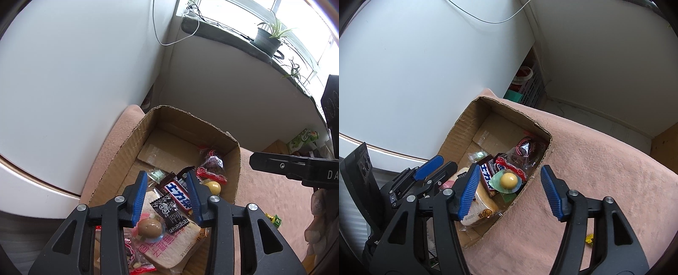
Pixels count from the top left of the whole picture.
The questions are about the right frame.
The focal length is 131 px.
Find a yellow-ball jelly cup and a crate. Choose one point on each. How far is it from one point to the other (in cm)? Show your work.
Yellow-ball jelly cup: pixel (508, 180), depth ≈ 18.8 cm
Crate: pixel (529, 89), depth ≈ 67.7 cm
Difference in the image plane ≈ 33.2 cm
Depth difference = 67.7 − 18.8 = 48.9 cm
Total distance = √(difference in the image plane² + depth difference²) = √(33.2² + 48.9²) = 59.1 cm
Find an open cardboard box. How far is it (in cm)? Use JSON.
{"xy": [458, 127], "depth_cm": 24.6}
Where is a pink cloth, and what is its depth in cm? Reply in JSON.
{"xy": [604, 169], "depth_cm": 17.2}
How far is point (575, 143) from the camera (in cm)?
20.4
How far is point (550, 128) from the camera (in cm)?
23.0
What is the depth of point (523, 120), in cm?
21.0
